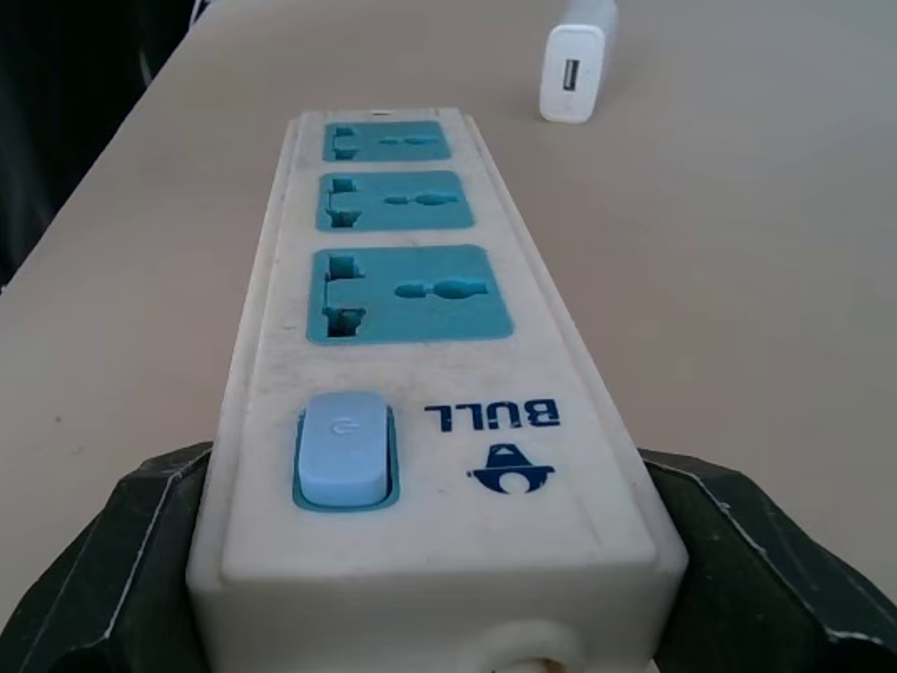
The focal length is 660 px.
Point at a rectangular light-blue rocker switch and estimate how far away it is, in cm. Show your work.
Location: (344, 466)
Edges: (299, 449), (388, 449)
Size in the image = 388 - 299 = 89 px
Real size ≈ 1.0 cm
Distance = focal length × real size / size in the image = 660 × 1.0 / 89 = 7.4 cm
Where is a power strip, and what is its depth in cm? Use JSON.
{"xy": [441, 525], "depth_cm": 7.4}
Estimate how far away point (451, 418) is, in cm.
8.8
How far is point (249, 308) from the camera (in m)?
0.11
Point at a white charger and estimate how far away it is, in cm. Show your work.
Location: (582, 40)
Edges: (546, 52), (605, 66)
Size in the image = √((605 - 546)² + (66 - 52)²) = 61 px
Real size ≈ 2.3 cm
Distance = focal length × real size / size in the image = 660 × 2.3 / 61 = 24.9 cm
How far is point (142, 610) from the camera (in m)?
0.06
